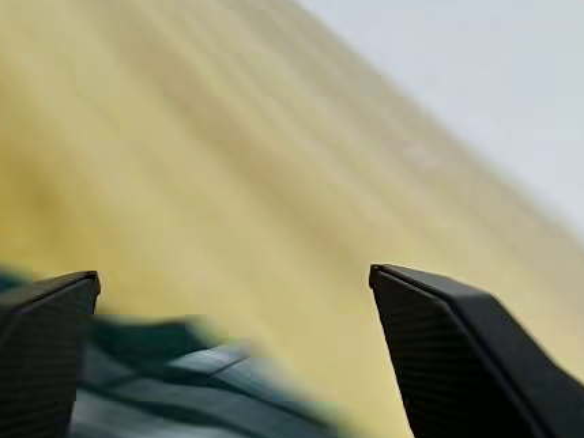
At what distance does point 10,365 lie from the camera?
0.059 m

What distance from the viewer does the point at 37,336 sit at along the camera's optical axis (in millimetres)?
67

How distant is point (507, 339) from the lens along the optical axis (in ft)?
0.210

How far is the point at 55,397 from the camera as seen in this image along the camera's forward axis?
7.3 cm

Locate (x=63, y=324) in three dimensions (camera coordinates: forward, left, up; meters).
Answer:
(0.078, 0.045, -0.021)

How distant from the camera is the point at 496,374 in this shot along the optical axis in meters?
0.060

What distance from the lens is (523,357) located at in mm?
62

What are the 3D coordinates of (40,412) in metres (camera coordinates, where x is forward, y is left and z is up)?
(0.067, 0.044, -0.034)

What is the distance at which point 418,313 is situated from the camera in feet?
0.259

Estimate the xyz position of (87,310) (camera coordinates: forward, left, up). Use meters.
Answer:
(0.090, 0.047, -0.021)

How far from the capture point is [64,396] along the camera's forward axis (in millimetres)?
77

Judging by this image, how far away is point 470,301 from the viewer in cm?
7.1
